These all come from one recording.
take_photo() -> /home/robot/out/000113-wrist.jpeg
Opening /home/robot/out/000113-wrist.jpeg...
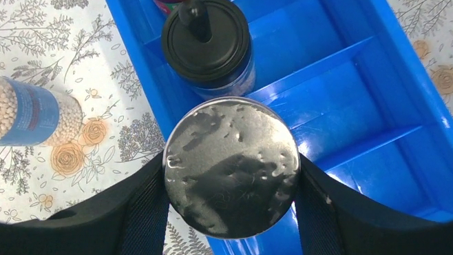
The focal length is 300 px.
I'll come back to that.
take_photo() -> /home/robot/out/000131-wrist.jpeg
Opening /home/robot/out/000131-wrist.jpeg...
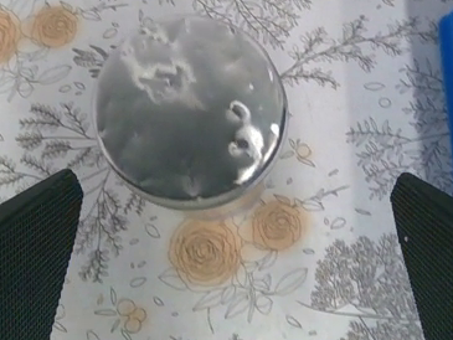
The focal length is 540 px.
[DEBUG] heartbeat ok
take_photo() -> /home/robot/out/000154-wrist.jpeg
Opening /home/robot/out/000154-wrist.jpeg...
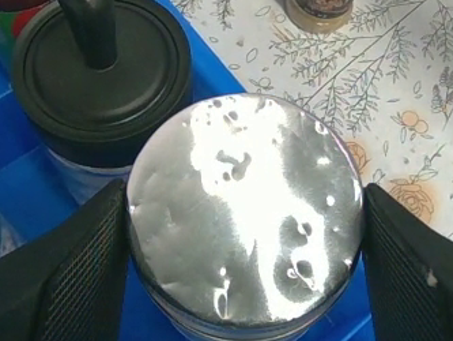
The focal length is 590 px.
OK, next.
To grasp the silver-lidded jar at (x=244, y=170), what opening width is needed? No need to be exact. About 6 cm
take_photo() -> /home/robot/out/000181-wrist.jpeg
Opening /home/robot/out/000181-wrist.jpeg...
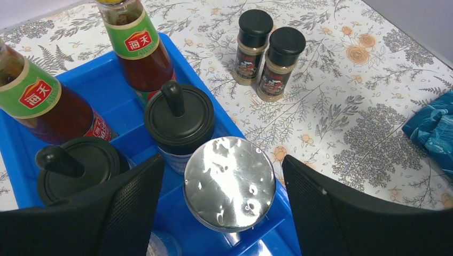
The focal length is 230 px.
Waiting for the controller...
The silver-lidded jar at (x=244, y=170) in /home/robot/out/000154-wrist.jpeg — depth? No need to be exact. About 14 cm
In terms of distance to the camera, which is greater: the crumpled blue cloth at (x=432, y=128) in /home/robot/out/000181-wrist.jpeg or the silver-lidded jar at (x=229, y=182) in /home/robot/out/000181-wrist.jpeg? The crumpled blue cloth
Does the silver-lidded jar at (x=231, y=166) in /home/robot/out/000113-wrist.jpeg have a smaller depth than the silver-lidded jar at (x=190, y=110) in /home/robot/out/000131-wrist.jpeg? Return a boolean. True
